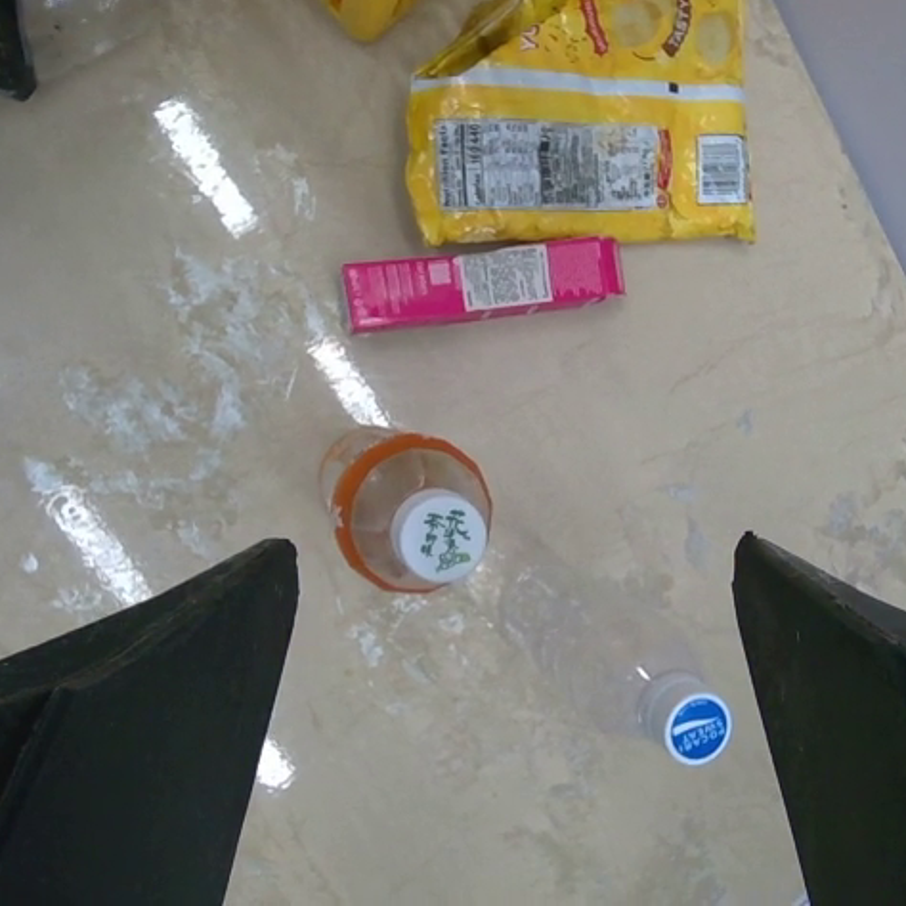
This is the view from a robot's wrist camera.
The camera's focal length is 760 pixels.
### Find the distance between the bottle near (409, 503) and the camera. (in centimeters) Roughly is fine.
25 centimeters

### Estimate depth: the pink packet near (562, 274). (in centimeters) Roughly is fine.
45 centimeters

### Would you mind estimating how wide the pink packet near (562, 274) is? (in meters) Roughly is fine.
0.04 meters

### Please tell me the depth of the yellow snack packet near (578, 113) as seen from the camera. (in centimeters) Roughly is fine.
45 centimeters

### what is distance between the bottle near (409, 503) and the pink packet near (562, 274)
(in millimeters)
245 millimeters

